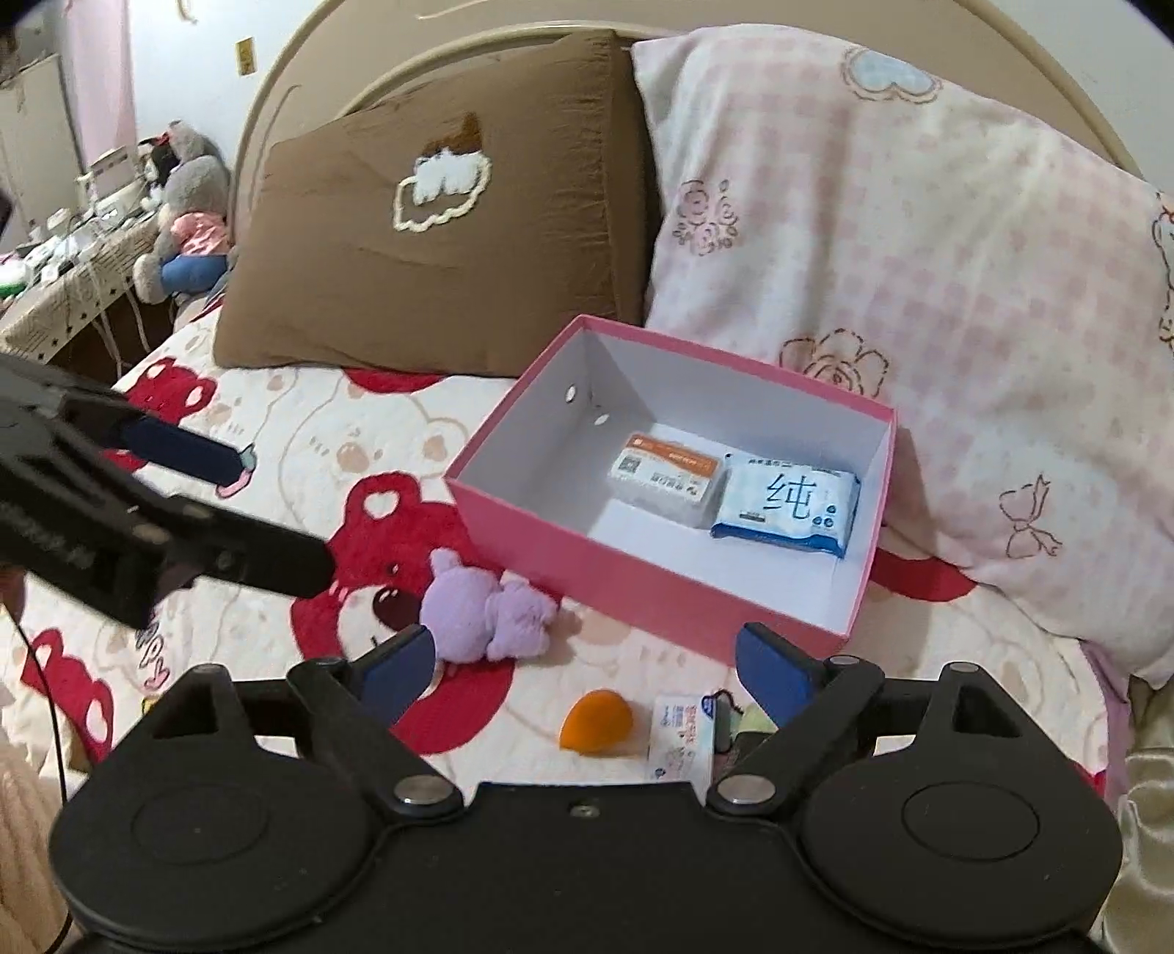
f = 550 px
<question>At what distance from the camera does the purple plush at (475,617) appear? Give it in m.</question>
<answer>0.386 m from the camera.</answer>
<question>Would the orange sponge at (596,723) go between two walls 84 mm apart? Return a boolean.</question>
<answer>True</answer>
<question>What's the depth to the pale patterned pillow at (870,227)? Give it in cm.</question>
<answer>About 32.6 cm.</answer>
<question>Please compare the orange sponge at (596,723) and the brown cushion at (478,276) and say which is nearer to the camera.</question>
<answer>Looks like the orange sponge.</answer>
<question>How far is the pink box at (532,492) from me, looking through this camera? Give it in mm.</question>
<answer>Maybe 486 mm.</answer>
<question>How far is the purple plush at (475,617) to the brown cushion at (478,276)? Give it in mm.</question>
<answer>Around 328 mm.</answer>
